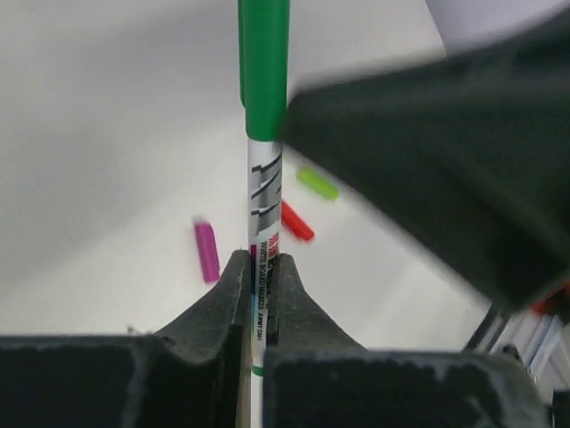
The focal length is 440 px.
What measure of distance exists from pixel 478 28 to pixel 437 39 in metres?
0.064

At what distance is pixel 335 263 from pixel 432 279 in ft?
0.455

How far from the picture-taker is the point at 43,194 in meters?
0.251

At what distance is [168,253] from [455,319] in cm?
32.8

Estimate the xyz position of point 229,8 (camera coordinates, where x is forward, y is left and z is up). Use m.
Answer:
(0.359, 0.046, 0.169)

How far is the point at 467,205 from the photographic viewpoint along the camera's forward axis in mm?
110

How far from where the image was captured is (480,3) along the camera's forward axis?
1.824 feet

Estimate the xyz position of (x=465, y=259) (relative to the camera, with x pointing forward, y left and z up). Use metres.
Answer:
(0.117, -0.048, -0.012)

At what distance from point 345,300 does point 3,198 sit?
0.262 metres

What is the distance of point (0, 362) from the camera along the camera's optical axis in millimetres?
33

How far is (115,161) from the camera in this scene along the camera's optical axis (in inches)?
11.02

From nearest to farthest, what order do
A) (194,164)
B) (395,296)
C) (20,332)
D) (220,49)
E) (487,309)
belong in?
(20,332) < (194,164) < (220,49) < (395,296) < (487,309)

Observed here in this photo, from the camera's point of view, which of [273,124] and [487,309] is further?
[487,309]

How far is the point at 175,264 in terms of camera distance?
0.291 metres

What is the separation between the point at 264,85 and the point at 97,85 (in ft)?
0.703

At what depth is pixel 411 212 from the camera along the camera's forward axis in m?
0.115

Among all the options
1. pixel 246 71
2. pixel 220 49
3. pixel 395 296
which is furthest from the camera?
pixel 395 296

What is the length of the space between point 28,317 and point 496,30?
59.7cm

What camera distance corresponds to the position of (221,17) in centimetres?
35.3

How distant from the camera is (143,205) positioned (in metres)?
0.286

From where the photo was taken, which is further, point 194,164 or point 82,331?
point 194,164

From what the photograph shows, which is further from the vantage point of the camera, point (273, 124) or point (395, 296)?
point (395, 296)

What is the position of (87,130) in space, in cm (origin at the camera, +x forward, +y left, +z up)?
(27.3, 12.3, 5.2)
